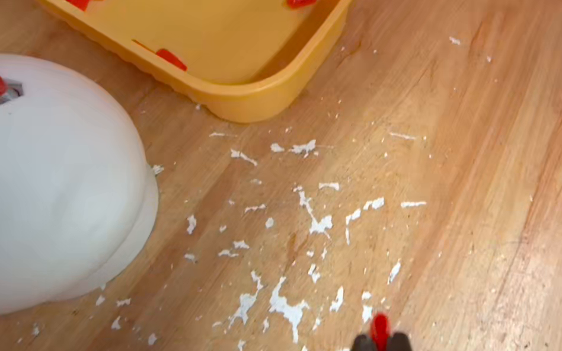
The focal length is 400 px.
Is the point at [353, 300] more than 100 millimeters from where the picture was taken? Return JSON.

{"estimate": true}

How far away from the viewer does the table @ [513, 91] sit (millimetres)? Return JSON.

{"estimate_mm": 305}

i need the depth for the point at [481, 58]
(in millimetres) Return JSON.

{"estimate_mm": 317}

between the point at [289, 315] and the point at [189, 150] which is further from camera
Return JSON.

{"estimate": "point at [189, 150]"}

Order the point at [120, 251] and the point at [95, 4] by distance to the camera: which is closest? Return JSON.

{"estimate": "point at [120, 251]"}

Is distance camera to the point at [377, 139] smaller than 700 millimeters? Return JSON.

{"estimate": true}

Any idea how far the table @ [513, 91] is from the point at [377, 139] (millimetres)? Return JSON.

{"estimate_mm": 130}

